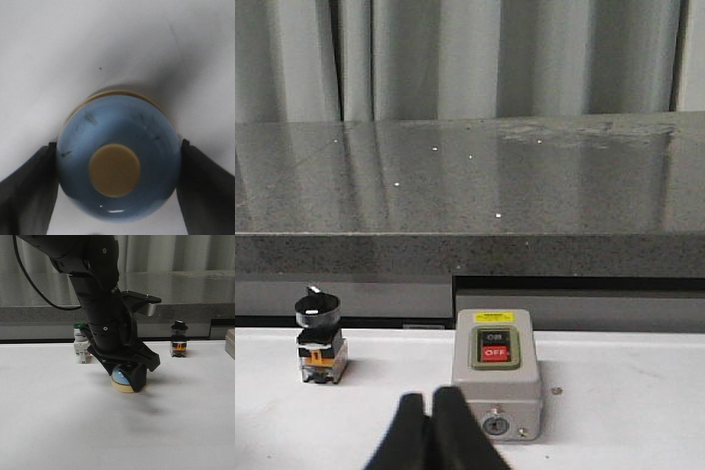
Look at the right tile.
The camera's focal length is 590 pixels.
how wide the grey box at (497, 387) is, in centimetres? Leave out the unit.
5.6
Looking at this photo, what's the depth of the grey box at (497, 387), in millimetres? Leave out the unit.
379
